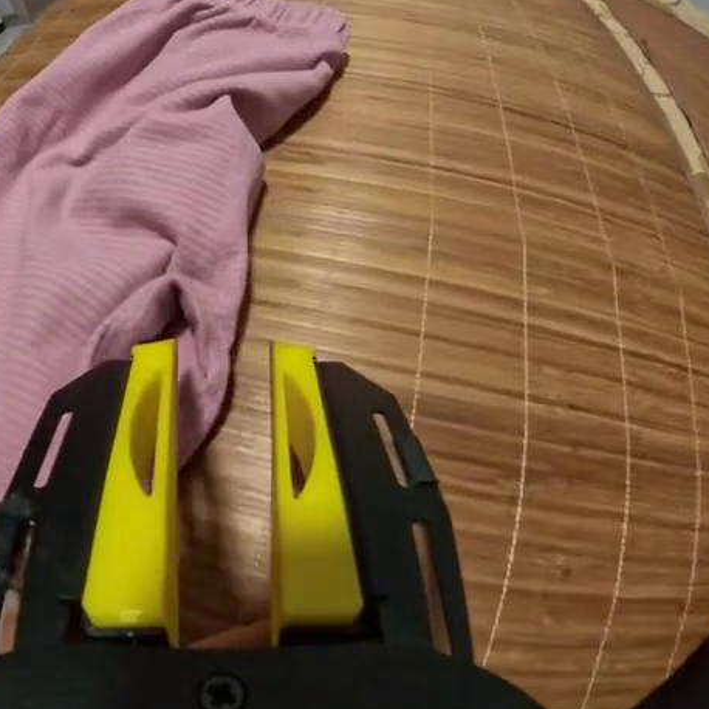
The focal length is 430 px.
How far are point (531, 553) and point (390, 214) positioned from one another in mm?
243

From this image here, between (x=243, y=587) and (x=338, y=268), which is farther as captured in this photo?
(x=338, y=268)

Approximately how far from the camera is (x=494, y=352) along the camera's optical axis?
0.923 ft

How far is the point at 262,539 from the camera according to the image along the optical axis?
217 mm

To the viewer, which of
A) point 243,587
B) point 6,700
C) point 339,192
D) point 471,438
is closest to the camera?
point 6,700

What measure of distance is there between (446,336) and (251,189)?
162mm

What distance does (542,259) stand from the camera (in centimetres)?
31.7

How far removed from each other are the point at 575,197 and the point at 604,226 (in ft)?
0.12

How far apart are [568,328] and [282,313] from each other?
200mm

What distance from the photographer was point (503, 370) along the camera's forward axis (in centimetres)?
27.7

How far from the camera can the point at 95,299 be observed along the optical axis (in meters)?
0.24

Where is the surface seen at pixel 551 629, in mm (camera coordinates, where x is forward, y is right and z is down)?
(217, 126, 155)

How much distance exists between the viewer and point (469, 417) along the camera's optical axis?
0.26m

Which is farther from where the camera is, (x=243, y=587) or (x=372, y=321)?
(x=372, y=321)

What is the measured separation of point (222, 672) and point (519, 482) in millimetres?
237

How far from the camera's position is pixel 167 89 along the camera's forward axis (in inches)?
12.52

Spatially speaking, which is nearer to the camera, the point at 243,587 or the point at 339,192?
the point at 243,587

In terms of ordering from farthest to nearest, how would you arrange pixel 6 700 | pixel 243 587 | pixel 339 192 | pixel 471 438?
pixel 339 192, pixel 471 438, pixel 243 587, pixel 6 700

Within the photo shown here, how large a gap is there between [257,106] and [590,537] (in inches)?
15.19

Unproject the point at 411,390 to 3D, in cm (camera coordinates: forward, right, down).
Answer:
(26.3, 3.4, 2.1)

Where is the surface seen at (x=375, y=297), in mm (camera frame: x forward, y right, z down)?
(286, 14, -37)

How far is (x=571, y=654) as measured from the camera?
8.36 inches

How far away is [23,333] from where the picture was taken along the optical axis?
224 millimetres
